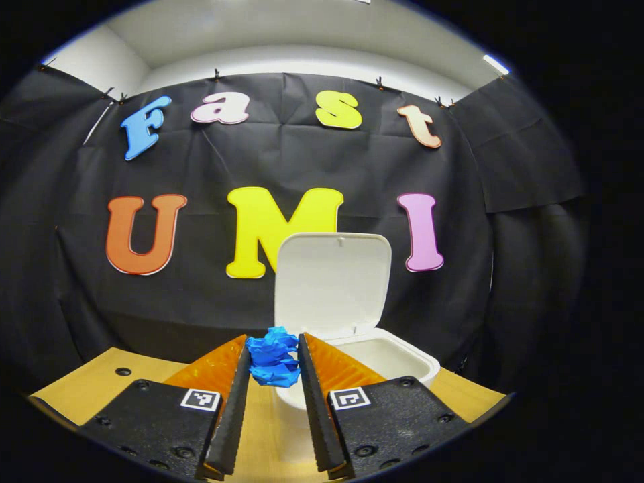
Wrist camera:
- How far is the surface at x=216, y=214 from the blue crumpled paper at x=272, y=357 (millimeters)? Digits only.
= 581
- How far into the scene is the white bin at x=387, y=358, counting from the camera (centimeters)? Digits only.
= 30.8
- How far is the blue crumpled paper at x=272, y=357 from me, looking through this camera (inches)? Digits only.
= 4.5
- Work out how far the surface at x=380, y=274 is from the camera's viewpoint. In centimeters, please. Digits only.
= 36.8
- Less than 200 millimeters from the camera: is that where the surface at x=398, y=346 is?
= No
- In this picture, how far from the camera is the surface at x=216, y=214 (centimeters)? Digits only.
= 58.6
